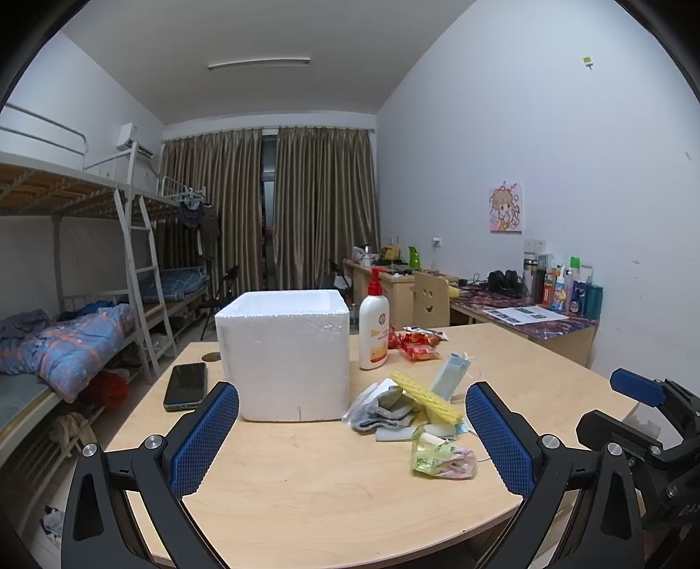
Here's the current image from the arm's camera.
**Looking at this photo, what's the depth of point (181, 195)? (Unit: metres) Format: JSON**
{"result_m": 2.43}

**Looking at this photo, what's the depth of point (460, 339)? (Unit: metres) Format: JSON**
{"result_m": 0.69}

**Looking at this photo, what's the depth of point (309, 163)? (Unit: metres) Format: JSON**
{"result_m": 3.47}

**Looking at this photo, what's the depth of point (138, 314)? (Unit: metres) Format: JSON**
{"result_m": 1.46}

**Looking at this photo, what's the depth of point (380, 370)? (Unit: metres) Format: JSON**
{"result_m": 0.53}

